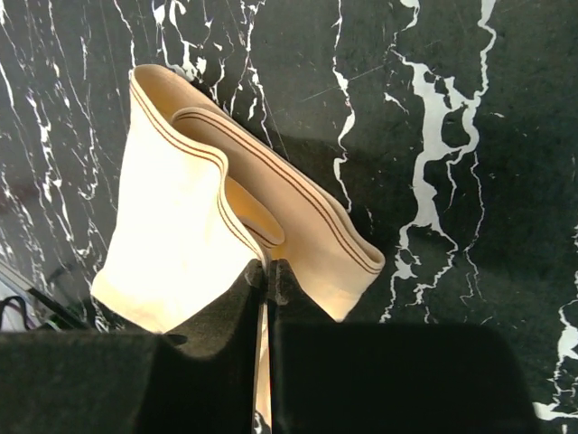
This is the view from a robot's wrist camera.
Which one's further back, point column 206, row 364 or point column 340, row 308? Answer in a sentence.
Of the two, point column 206, row 364 and point column 340, row 308, the farther is point column 340, row 308.

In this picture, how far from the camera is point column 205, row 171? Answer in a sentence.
The distance from the camera to point column 205, row 171 is 18.4 centimetres.

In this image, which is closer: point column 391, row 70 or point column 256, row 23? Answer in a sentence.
Between point column 391, row 70 and point column 256, row 23, the one more in the foreground is point column 391, row 70.

